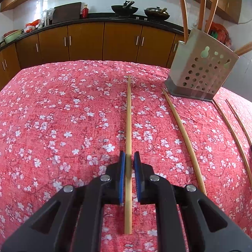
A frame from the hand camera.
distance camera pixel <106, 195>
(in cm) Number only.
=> 6.7
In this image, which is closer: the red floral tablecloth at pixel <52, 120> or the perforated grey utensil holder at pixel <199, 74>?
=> red floral tablecloth
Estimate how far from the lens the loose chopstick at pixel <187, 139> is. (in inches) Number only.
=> 6.0
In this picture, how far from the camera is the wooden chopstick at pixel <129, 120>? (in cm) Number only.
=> 16.3
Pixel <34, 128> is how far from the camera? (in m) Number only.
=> 0.138
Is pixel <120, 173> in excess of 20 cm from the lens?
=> Nope
